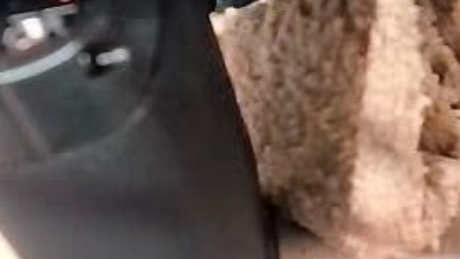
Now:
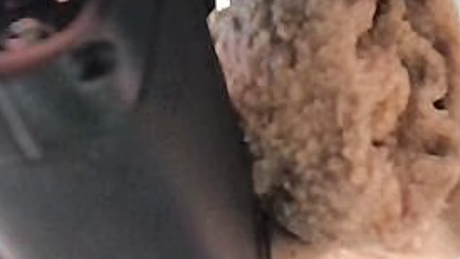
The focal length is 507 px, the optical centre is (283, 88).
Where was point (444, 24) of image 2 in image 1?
moved
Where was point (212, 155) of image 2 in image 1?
on the gripper
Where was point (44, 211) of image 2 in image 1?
on the gripper
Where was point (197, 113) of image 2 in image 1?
on the gripper
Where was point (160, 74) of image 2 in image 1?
on the gripper
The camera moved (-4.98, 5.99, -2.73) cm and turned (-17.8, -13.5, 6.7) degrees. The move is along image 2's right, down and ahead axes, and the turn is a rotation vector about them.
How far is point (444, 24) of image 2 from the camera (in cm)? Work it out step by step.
In image 1: it moved, so can't triangulate
Estimated depth ≈ 7.5 cm
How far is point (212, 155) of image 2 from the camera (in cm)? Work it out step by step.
In image 1: it moves with the camera, so can't triangulate
Estimated depth ≈ 7.4 cm
